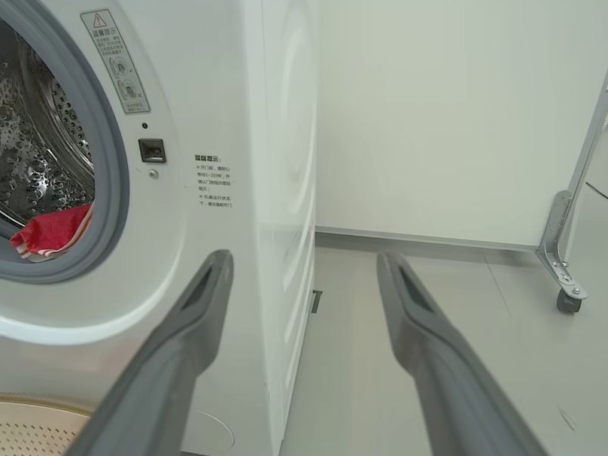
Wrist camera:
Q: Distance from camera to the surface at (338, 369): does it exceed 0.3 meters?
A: Yes
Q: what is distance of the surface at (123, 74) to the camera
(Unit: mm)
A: 282 millimeters
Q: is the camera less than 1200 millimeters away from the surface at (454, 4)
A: Yes
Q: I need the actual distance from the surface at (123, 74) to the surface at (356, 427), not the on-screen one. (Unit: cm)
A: 58.1 centimeters
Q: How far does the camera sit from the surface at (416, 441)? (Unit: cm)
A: 56.9 centimeters
